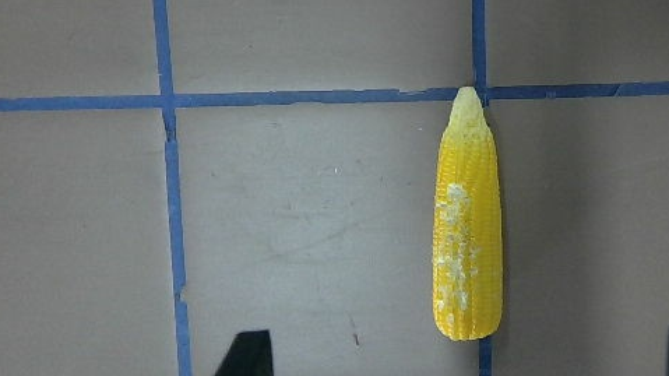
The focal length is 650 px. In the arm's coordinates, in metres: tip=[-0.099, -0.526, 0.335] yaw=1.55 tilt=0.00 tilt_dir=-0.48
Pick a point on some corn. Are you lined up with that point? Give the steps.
Corn: at (468, 252)
Spot straight below the gripper: (432, 138)
Offset right in the image ≈ 0.026 m
Offset up in the image ≈ -0.081 m
Image right, in the arm's axes = (cos(yaw), sin(yaw)) = (cos(1.55), sin(1.55)) = (0.021, 1.000)
Image up, in the arm's axes = (-sin(yaw), cos(yaw)) = (-1.000, 0.021)
Move = offset right * image right + offset up * image up = 0.026 * (0.021, 1.000) + (-0.081) * (-1.000, 0.021) = (0.082, 0.024) m
Target = tip + move = (-0.099, -0.526) + (0.082, 0.024) = (-0.017, -0.502) m
Distance to move = sqrt(0.082^2 + 0.024^2) = 0.085 m
Lined up (within 0.02 m)? 0.085 >= 0.02, so no
